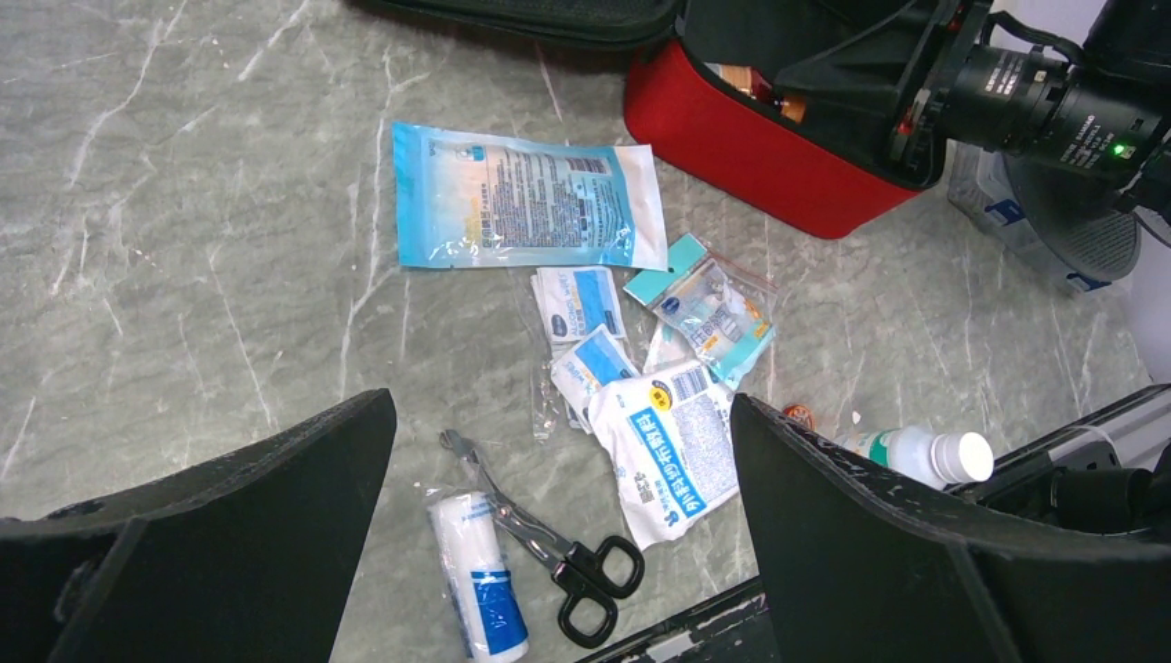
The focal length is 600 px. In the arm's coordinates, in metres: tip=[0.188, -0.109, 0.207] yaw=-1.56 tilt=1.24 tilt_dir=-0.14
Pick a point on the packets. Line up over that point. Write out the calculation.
Packets: at (518, 194)
Going straight down, the gripper lands at: (427, 472)
Gap right in the image ≈ 0.038 m
Gap up in the image ≈ 0.170 m
Image right, in the arm's axes = (cos(yaw), sin(yaw)) = (cos(-1.56), sin(-1.56)) = (0.011, -1.000)
Image up, in the arm's axes = (-sin(yaw), cos(yaw)) = (1.000, 0.011)
Move = gap right · image right + gap up · image up = 0.038 · (0.011, -1.000) + 0.170 · (1.000, 0.011) = (0.170, -0.036) m
Goal = tip + move = (0.188, -0.109) + (0.170, -0.036) = (0.358, -0.145) m
Distance to move = √(0.170² + (-0.036)²) = 0.174 m
Lined up already (within 0.02 m)? 0.174 ≥ 0.02, so no
